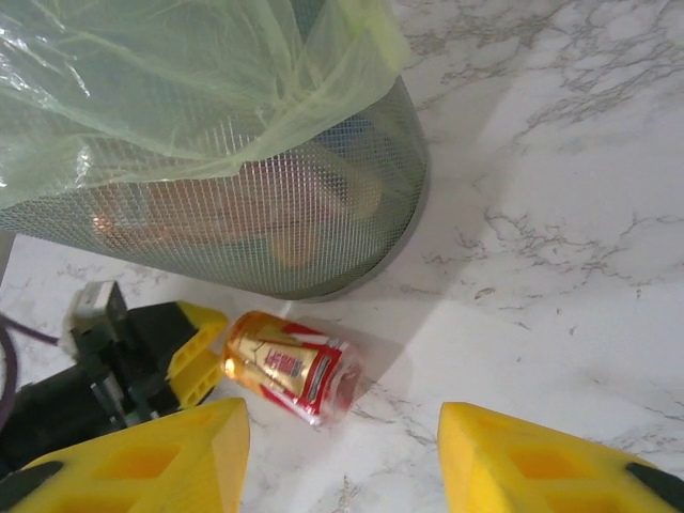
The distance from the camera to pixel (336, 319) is 34.5 centimetres.
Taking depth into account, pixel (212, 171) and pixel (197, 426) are 10.2 centimetres apart.
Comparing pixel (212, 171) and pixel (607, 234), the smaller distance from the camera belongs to pixel (212, 171).
